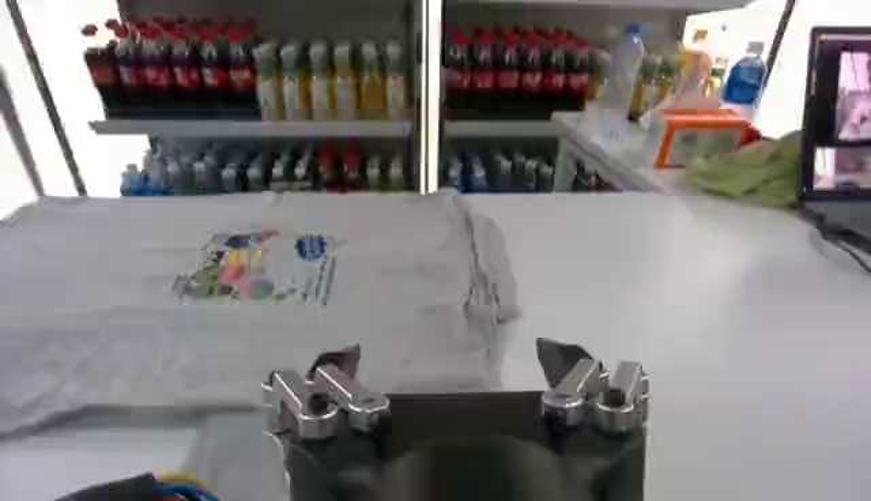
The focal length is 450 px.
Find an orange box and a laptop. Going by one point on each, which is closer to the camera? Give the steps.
Orange box: pixel (687, 132), depth ≈ 77.7 cm
Laptop: pixel (836, 131), depth ≈ 63.2 cm
Comparison: 63.2 < 77.7
Closer to the camera: laptop
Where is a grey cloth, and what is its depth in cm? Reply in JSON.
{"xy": [116, 343], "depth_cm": 35.5}
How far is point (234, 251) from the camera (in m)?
0.490
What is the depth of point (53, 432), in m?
0.284
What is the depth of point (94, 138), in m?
1.889
